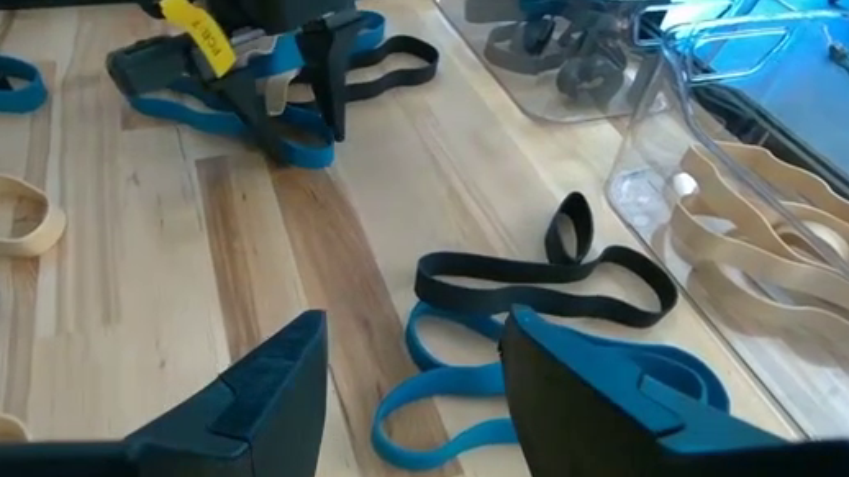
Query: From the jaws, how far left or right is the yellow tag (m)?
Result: Left 0.108 metres
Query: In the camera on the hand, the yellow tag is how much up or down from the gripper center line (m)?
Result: Up 0.068 metres
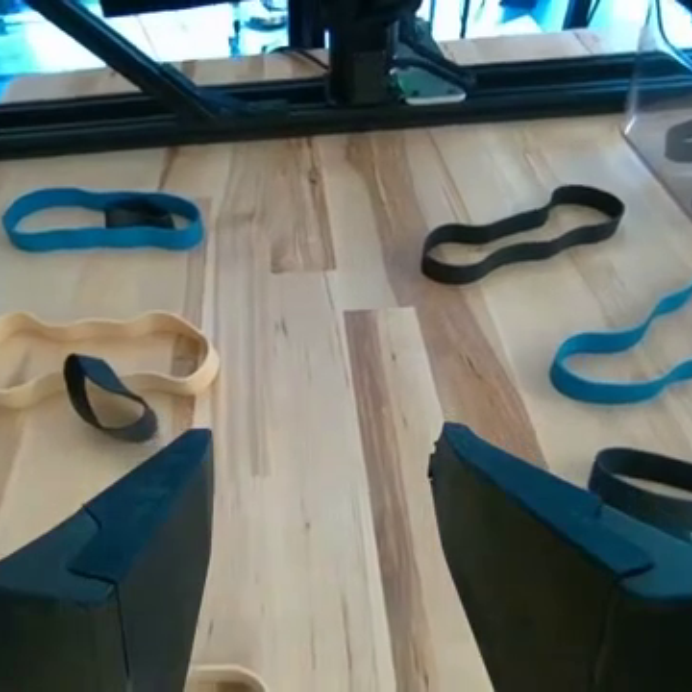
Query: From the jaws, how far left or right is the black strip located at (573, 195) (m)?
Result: Right 0.203 metres
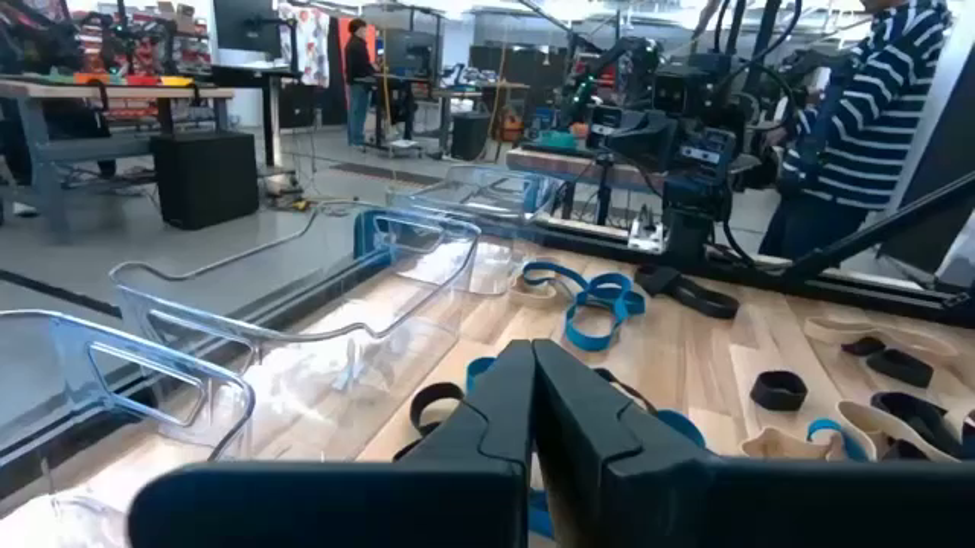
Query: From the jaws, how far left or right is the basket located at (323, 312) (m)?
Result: Left 0.178 metres
